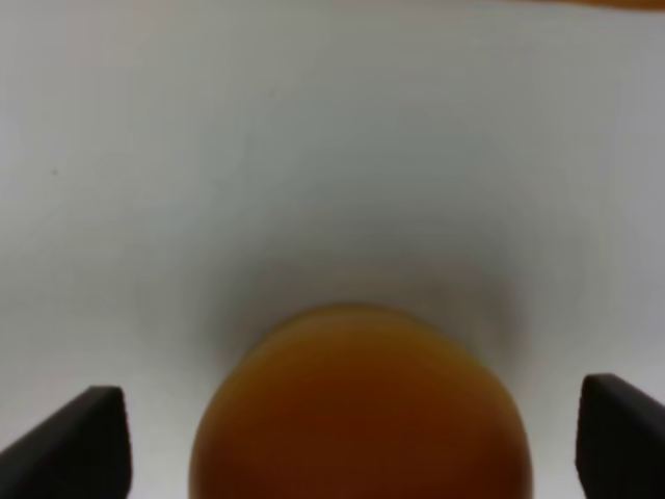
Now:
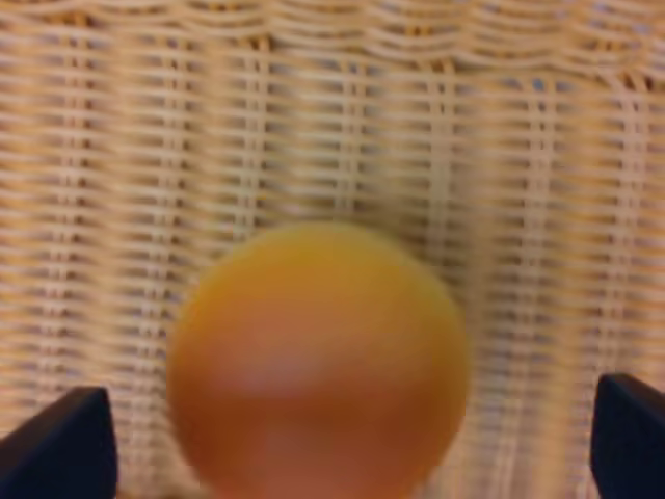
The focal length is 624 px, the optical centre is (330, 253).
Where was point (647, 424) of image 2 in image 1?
on the gripper
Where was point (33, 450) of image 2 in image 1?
on the gripper
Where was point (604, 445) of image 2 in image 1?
on the gripper
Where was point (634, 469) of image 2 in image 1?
on the gripper
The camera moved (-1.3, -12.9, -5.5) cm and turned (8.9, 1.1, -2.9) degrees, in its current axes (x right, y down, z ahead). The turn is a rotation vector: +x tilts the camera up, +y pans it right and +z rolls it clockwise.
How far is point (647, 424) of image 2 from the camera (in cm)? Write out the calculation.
In image 1: it moves with the camera, so can't triangulate
Estimated depth: about 10.1 cm
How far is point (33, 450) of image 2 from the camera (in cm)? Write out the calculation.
In image 1: it moves with the camera, so can't triangulate
Estimated depth: about 9.1 cm
